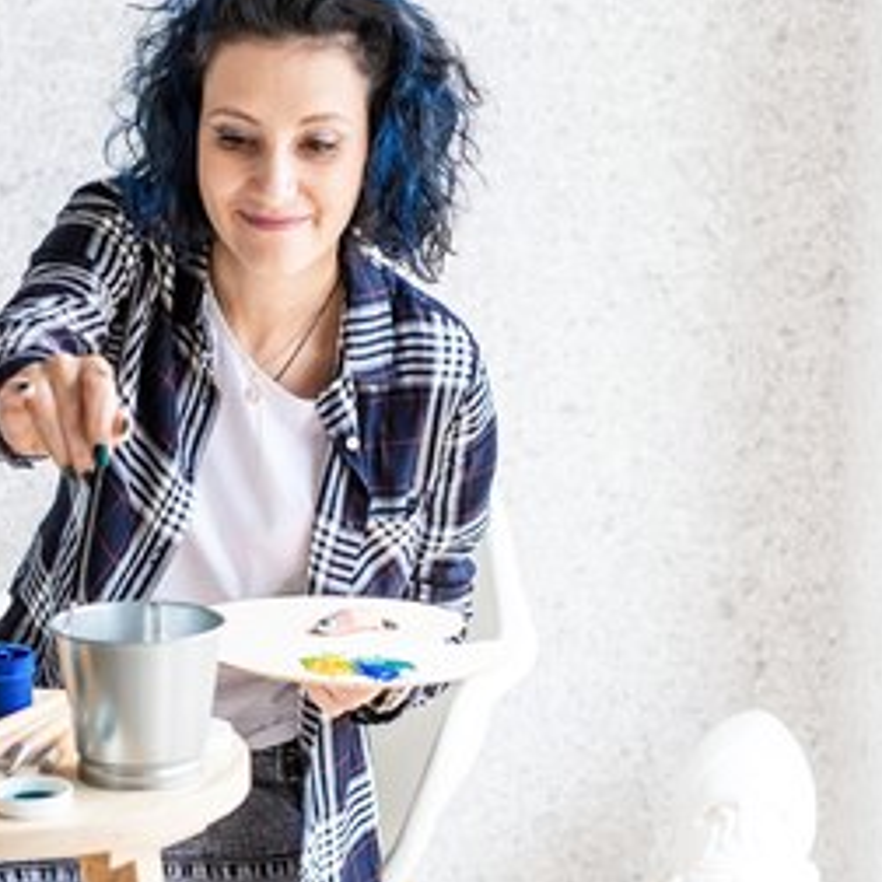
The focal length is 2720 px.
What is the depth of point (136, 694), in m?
1.533
